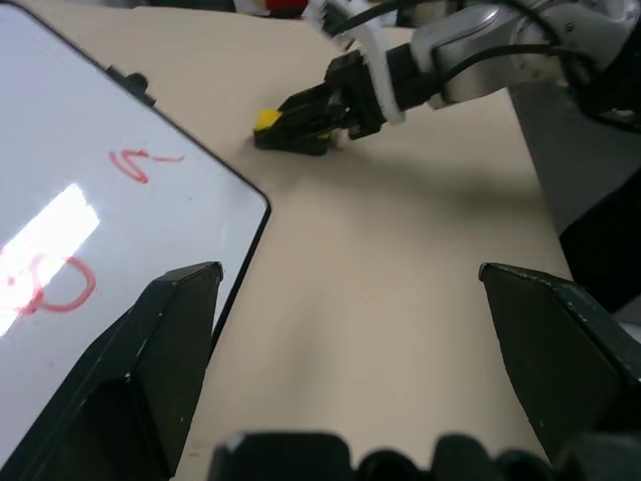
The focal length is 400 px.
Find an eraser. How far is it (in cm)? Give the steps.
Position in the image: (265, 119)
Endpoints: (254, 130), (275, 109)
Apparent size = sqrt((275 - 254)**2 + (130 - 109)**2) = 30 px
Actual size ~ 2.9 cm
Distance from the camera = focal length * actual size / apparent size = 400 * 2.9 / 30 = 38.7 cm
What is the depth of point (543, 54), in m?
0.270
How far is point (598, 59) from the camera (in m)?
0.269
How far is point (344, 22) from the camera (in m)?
0.277
